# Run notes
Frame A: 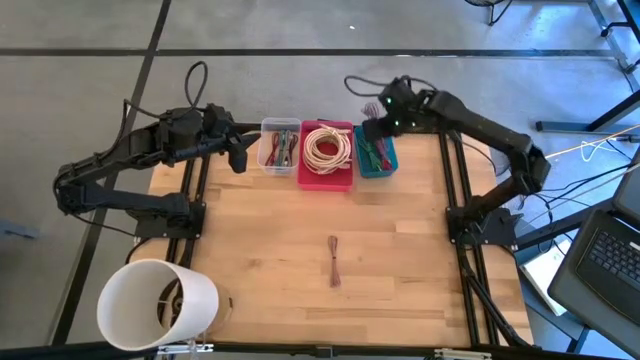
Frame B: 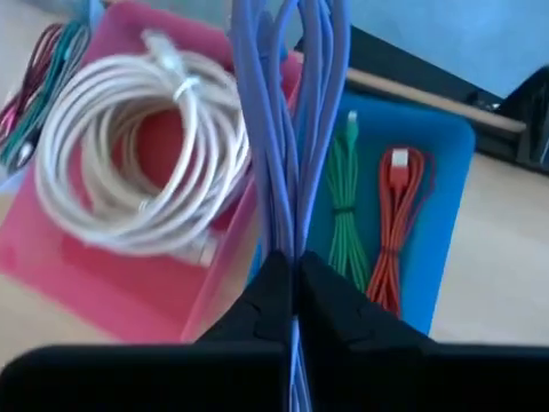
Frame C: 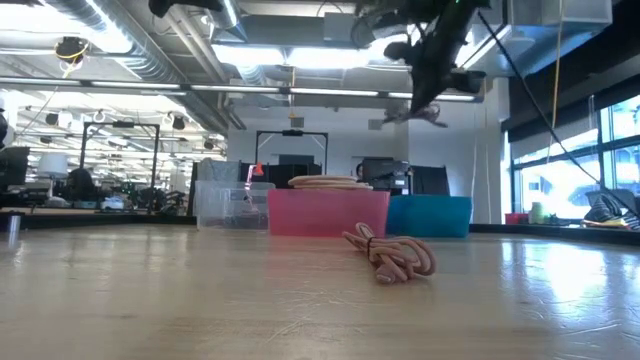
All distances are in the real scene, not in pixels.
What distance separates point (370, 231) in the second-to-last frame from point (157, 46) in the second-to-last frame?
0.220 m
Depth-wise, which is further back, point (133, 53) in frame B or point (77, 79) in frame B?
point (133, 53) in frame B
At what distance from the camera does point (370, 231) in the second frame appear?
0.314 m
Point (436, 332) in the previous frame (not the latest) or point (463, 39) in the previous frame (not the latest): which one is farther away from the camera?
point (463, 39) in the previous frame (not the latest)
